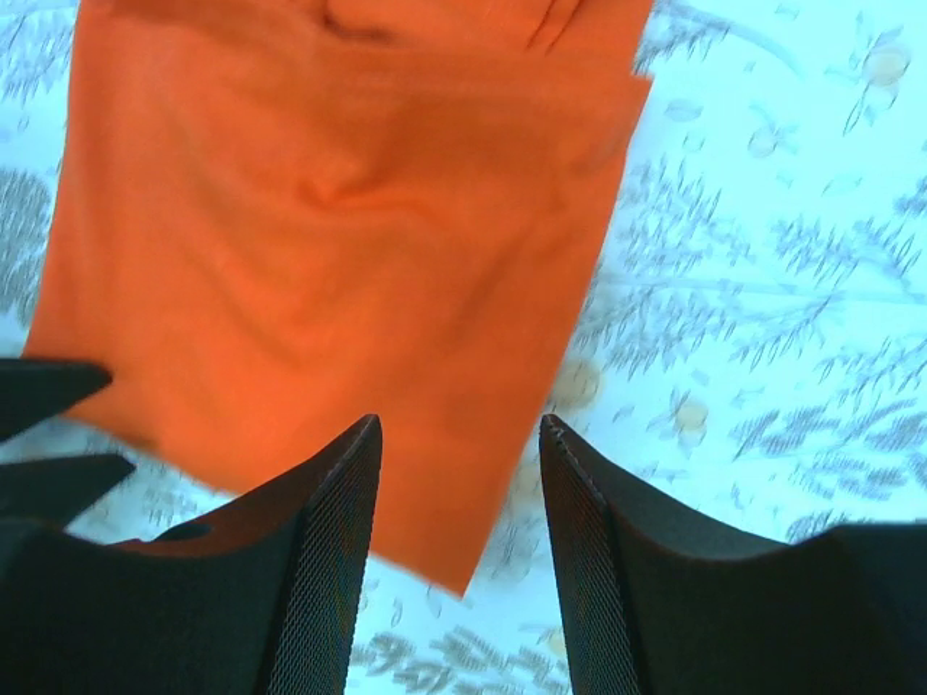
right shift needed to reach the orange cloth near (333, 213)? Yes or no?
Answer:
no
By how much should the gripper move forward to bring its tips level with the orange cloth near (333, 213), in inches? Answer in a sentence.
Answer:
The forward distance from the fingertips along the gripper's pointing direction to the orange cloth near (333, 213) is 3.6 inches.
